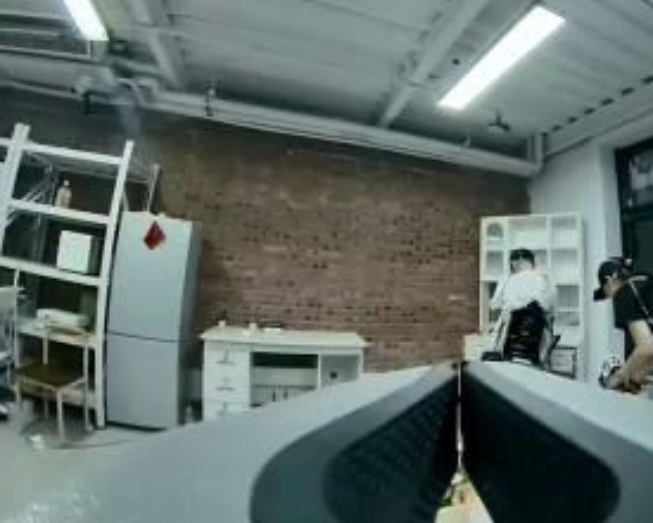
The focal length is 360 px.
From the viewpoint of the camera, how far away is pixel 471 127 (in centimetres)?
345.3

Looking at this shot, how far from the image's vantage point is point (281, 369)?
10.917 ft

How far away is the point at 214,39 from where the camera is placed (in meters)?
2.53

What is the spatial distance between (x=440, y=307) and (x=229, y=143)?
2.64 m

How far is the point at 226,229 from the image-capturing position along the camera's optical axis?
3.43 meters

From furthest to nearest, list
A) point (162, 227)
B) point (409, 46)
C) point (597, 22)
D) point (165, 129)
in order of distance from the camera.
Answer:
1. point (165, 129)
2. point (162, 227)
3. point (409, 46)
4. point (597, 22)

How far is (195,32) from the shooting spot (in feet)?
8.47

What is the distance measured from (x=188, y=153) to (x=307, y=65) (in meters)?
1.38

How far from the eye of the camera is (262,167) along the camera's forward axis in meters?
3.47

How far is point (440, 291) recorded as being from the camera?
366.0 centimetres

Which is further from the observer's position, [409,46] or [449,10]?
[409,46]

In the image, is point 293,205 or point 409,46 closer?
point 409,46

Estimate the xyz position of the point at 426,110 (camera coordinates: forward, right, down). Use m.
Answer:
(3.270, 0.924, -1.495)

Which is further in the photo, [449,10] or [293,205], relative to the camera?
[293,205]

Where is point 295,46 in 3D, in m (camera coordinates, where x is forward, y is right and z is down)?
(2.592, -0.334, -1.633)

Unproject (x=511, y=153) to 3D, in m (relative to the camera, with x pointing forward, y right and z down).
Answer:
(3.736, 2.151, -1.268)

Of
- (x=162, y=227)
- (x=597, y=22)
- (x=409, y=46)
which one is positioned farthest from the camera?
(x=162, y=227)

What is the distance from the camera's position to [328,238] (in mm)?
3530

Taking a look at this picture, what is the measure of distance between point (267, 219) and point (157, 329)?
51.92 inches

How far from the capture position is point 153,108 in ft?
10.51

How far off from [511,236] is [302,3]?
2760 millimetres

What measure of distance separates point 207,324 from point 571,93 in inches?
151.15

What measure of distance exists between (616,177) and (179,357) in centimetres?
413.0
